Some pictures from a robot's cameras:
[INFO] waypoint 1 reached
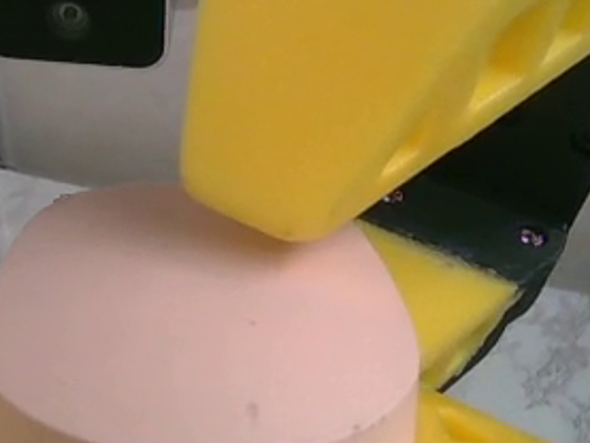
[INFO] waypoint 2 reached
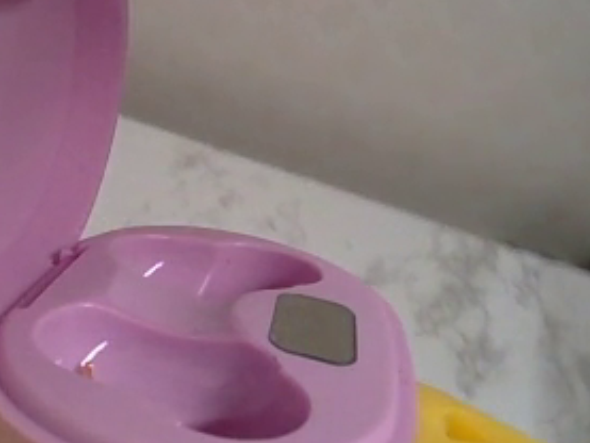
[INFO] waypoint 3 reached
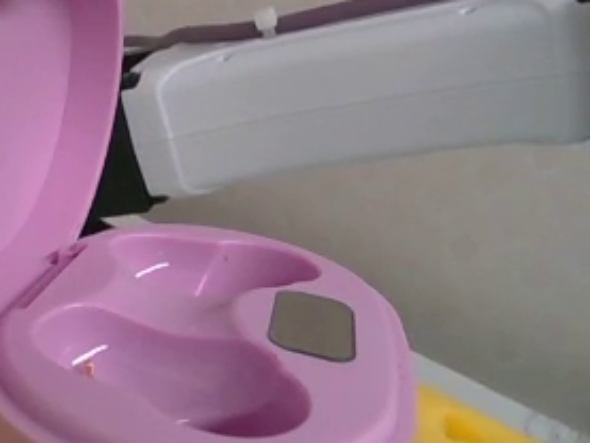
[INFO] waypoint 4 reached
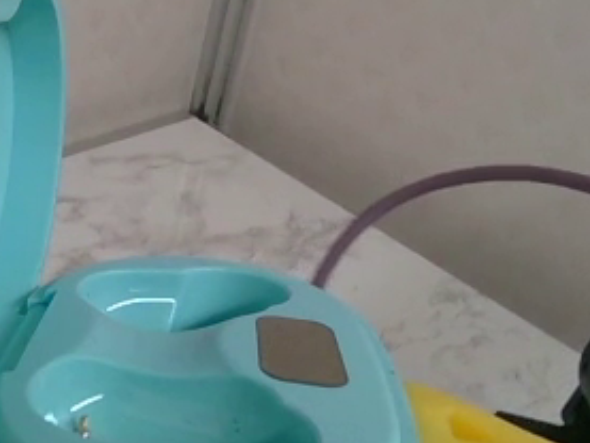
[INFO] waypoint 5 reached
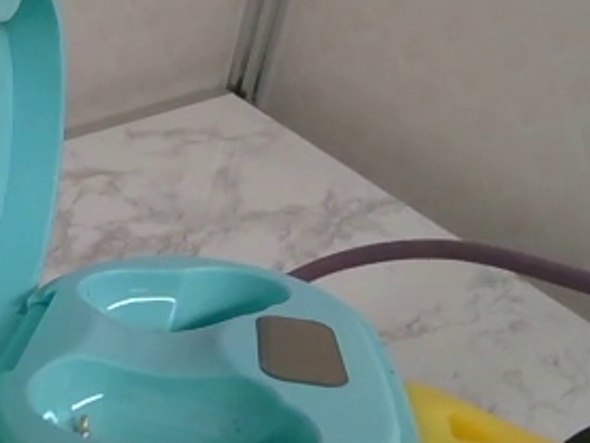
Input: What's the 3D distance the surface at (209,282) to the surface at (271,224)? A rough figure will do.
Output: 640 millimetres
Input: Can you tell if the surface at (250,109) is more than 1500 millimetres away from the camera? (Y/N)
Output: N
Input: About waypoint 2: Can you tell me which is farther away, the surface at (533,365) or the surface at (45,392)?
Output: the surface at (533,365)
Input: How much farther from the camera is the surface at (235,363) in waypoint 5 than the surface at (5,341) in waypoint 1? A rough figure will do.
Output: 22 millimetres
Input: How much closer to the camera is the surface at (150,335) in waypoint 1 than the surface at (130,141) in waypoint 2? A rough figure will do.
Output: 646 millimetres
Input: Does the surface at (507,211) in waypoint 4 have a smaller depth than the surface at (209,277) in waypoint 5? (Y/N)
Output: N
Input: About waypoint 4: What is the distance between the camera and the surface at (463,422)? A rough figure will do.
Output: 87 millimetres
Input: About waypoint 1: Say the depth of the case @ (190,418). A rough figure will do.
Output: 61 millimetres
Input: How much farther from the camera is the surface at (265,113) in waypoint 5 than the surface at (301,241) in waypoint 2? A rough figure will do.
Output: 268 millimetres
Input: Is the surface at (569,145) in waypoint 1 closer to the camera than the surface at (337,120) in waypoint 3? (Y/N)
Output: Y
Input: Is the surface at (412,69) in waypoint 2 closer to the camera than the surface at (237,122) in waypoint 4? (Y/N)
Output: Y
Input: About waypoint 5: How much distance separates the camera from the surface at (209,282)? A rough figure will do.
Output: 107 millimetres
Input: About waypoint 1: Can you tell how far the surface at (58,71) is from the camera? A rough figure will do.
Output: 843 millimetres
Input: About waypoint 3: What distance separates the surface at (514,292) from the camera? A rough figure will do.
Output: 785 millimetres
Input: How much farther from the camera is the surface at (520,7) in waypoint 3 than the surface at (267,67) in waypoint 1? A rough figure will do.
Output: 225 millimetres
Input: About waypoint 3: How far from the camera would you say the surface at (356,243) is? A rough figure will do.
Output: 834 millimetres
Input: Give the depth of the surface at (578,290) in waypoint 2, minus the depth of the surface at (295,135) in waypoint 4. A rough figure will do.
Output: -276 millimetres
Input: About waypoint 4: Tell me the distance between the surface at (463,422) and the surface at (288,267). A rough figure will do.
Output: 658 millimetres
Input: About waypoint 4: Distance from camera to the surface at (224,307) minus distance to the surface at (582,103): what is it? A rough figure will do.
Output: -659 millimetres
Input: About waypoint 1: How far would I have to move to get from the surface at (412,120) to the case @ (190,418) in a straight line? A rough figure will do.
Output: 31 millimetres
